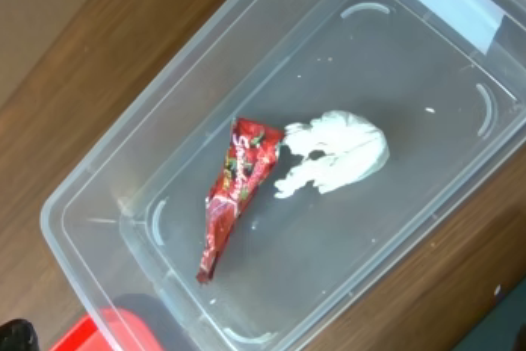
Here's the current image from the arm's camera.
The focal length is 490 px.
Is the red wrapper's pixel column index in the image lower than the white tissue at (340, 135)'s?
yes
If the robot pushed the red wrapper sideways toward the white tissue, would it push to the left or right, as seen by the camera?
right
